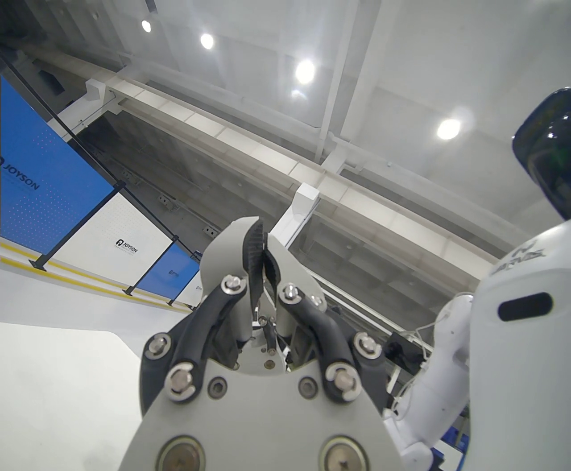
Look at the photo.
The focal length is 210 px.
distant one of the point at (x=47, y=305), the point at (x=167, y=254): the point at (x=167, y=254)
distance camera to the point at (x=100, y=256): 2.48 metres
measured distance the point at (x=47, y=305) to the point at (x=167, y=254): 2.03 metres
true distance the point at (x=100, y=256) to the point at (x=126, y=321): 0.85 metres
